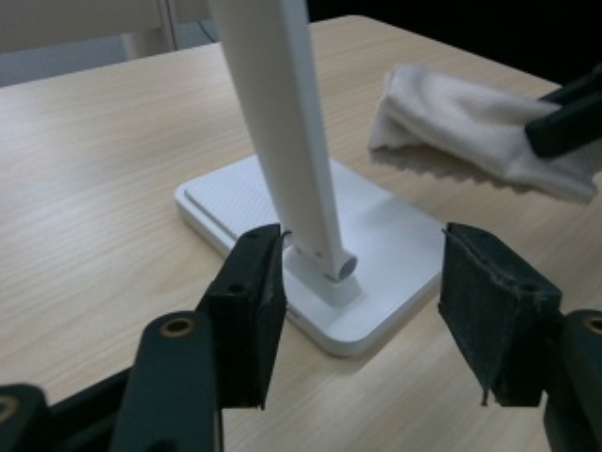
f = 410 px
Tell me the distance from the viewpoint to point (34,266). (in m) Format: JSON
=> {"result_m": 0.259}
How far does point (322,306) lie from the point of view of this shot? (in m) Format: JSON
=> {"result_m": 0.214}
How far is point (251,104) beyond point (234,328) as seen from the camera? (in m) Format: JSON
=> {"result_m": 0.070}
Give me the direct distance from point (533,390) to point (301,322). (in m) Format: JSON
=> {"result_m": 0.152}
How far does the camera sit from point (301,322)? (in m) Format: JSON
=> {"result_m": 0.216}
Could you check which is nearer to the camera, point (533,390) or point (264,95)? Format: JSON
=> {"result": "point (533,390)"}
